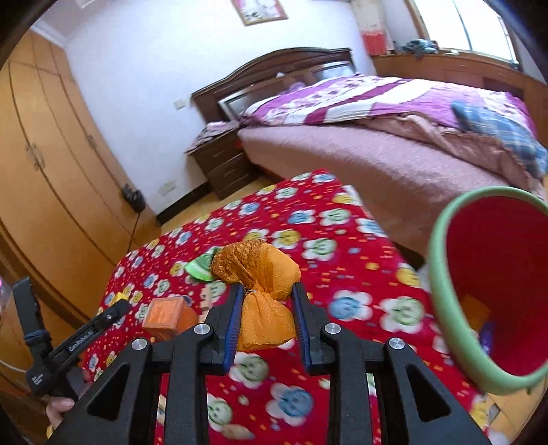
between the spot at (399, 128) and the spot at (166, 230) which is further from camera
the spot at (166, 230)
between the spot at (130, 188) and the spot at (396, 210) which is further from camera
the spot at (130, 188)
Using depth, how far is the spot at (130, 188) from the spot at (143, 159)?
approx. 1.2 feet
